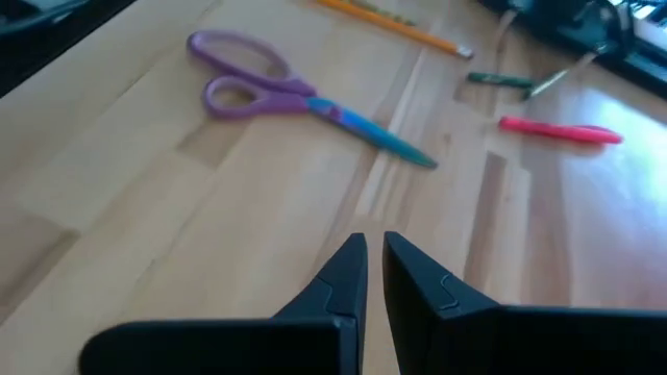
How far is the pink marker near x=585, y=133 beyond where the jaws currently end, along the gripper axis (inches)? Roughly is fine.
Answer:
9 in.
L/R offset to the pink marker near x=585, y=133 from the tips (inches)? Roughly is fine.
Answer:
9 in right.
